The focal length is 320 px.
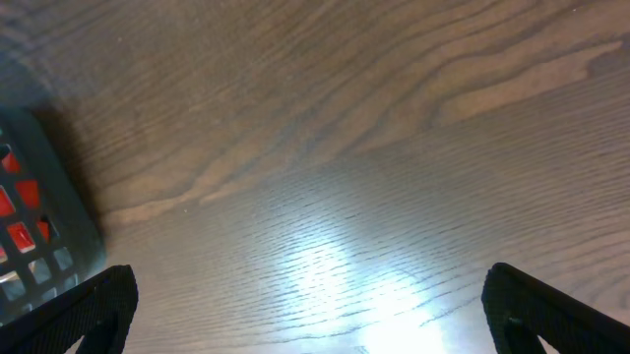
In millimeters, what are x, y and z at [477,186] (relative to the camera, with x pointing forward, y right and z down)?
(250, 130, 8)

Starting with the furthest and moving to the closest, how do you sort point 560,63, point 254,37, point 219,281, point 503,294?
point 219,281 > point 254,37 > point 560,63 > point 503,294

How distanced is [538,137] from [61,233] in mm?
426

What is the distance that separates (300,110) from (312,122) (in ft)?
0.046

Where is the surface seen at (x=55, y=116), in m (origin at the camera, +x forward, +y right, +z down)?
(0.330, -0.268, -0.062)

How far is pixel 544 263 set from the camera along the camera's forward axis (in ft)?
0.825

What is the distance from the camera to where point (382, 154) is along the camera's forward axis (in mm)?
261

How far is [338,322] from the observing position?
0.310 m

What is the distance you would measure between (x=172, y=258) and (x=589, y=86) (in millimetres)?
390

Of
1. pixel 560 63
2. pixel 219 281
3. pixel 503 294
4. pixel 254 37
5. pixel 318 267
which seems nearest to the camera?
pixel 503 294

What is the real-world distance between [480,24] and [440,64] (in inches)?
1.43

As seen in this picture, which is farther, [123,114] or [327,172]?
[123,114]

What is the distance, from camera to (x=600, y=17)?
20.7cm

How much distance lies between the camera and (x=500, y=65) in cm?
22.7

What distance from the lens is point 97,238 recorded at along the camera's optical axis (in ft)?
1.145

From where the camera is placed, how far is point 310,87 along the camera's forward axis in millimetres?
262

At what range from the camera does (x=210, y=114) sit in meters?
0.289

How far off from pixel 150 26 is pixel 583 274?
1.362ft

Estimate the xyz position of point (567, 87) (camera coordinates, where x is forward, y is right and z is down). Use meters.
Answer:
(0.220, 0.178, -0.062)

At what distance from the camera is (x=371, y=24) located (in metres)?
0.240

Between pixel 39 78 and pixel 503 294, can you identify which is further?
pixel 39 78

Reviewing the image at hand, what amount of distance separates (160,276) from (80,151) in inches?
6.23

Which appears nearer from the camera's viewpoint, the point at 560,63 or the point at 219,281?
the point at 560,63
